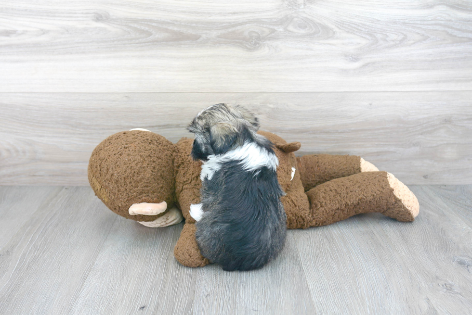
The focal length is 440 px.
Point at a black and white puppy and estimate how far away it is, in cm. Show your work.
Position in the image: (236, 190)
Opposite edges: (222, 103), (248, 269)
Size in the image = sqrt((248 - 222)^2 + (269 - 103)^2) = 168 px
Actual size ≈ 25.0 cm
Distance from the camera = focal length * actual size / size in the image = 440 * 25.0 / 168 = 65.5 cm
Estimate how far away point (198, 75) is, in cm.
83.9
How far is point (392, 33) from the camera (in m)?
0.821
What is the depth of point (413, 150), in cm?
90.4
